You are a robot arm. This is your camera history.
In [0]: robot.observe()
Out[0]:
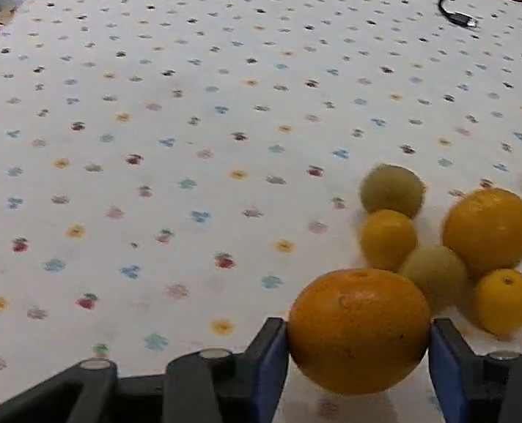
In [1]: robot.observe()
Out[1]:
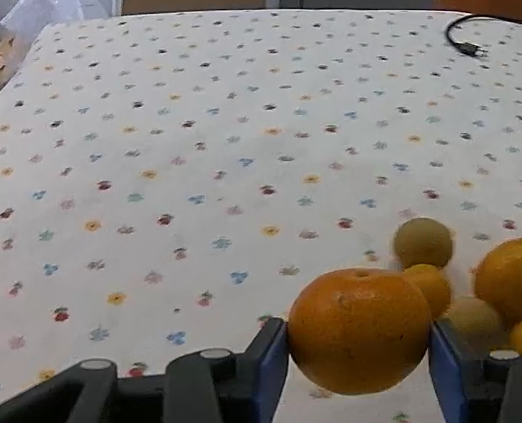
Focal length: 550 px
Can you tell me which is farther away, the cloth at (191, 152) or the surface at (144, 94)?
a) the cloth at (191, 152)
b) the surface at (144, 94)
b)
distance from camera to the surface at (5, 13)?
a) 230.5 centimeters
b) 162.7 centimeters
b)
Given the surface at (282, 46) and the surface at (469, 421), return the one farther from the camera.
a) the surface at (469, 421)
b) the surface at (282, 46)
b)
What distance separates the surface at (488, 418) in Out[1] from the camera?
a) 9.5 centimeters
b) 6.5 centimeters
a)
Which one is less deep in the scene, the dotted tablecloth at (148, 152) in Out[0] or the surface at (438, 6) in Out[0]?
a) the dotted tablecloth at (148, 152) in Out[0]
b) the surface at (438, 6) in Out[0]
a)
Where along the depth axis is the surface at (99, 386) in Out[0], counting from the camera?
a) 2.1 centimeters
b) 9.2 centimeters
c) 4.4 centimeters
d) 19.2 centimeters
b)
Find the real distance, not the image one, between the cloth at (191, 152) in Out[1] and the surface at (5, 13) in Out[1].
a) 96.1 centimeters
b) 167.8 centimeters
b)
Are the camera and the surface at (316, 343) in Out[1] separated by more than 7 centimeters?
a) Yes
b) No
a)
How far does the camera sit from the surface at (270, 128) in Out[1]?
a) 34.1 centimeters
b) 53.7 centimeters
a)
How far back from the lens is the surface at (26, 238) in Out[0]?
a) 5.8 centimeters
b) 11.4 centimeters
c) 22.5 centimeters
c)
